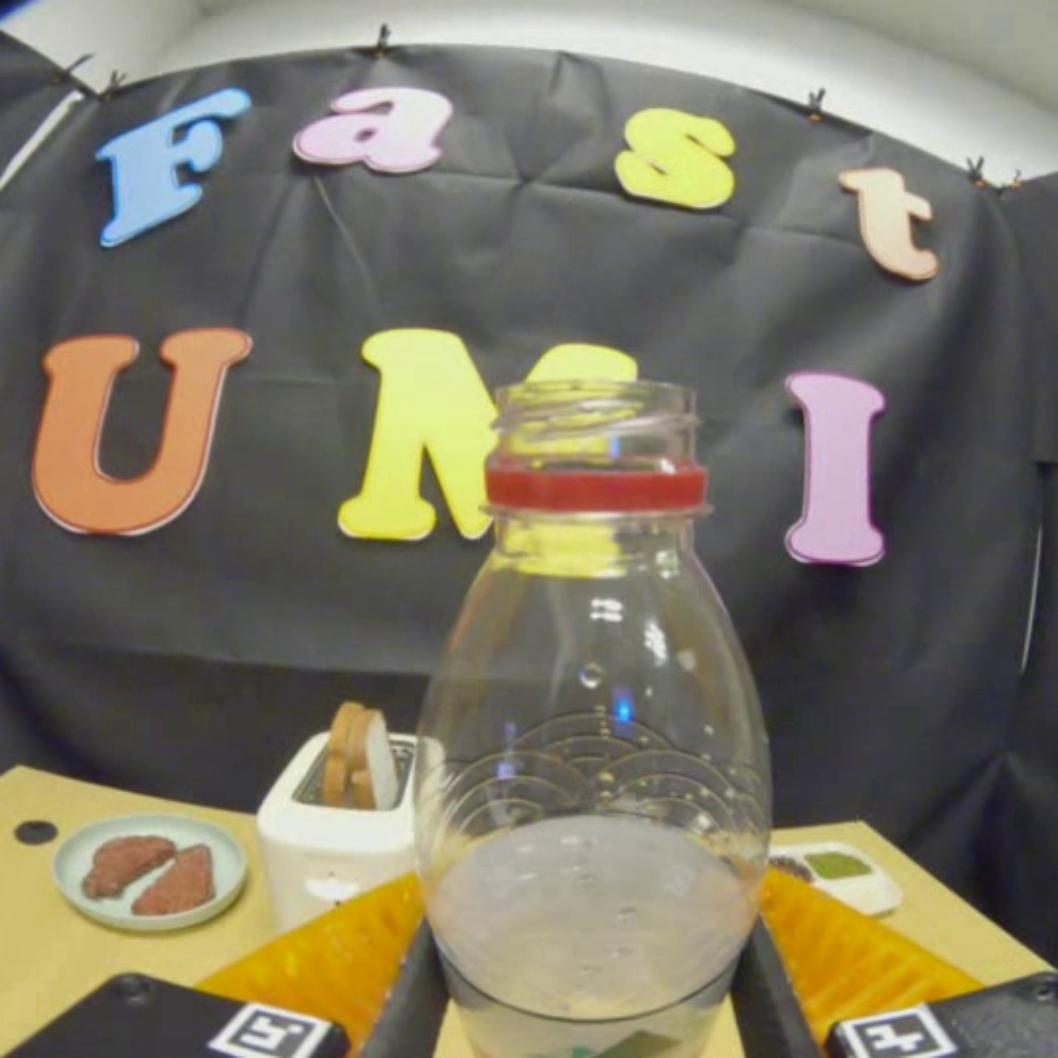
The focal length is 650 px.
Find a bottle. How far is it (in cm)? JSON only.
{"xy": [595, 806], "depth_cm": 8.5}
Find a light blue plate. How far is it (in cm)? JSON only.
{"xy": [172, 826], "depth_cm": 54.9}
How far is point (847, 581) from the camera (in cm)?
84.0
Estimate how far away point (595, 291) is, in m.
0.75
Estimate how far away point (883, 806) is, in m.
0.91
